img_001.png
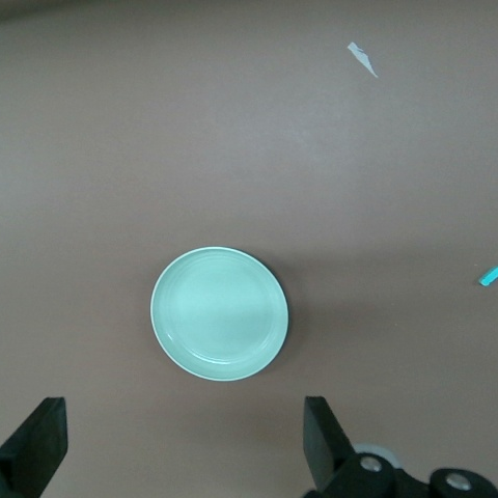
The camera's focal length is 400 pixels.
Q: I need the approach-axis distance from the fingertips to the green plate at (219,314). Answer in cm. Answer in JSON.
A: {"result_cm": 42.1}
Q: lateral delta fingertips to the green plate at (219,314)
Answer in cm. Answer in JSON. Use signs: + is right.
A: {"right_cm": 2.1}
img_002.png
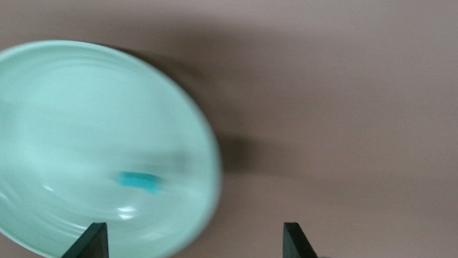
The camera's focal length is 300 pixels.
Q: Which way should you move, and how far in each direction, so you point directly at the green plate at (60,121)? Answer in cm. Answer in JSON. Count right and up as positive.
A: {"right_cm": -10.9, "up_cm": 5.2}
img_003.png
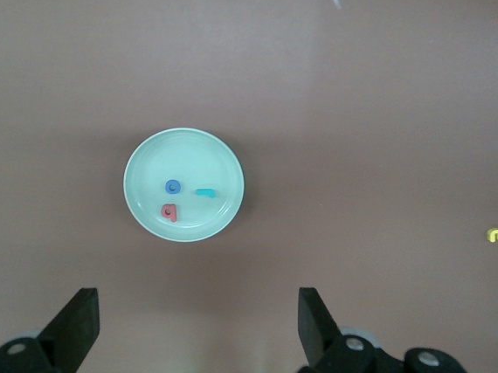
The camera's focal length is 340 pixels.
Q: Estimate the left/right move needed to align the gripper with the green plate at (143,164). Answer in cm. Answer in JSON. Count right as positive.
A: {"right_cm": -12.1}
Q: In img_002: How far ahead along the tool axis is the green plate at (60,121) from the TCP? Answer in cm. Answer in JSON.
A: {"result_cm": 6.9}
